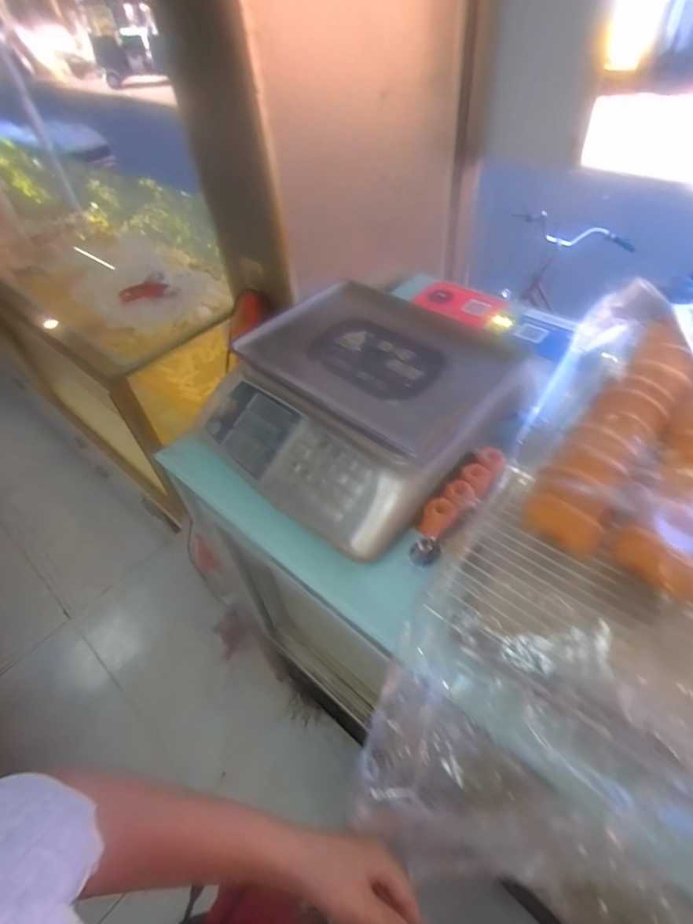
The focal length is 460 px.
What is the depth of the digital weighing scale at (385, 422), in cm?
59.4
